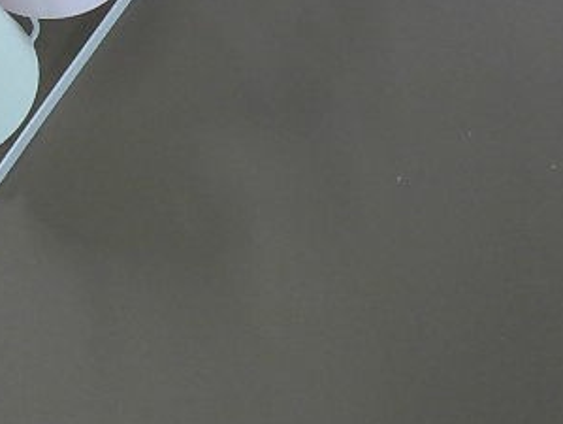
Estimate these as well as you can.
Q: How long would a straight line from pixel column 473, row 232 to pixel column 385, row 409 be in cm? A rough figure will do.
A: approximately 10 centimetres
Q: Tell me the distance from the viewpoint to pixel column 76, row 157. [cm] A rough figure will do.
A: approximately 46 centimetres
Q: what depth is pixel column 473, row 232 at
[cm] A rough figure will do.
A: approximately 47 centimetres
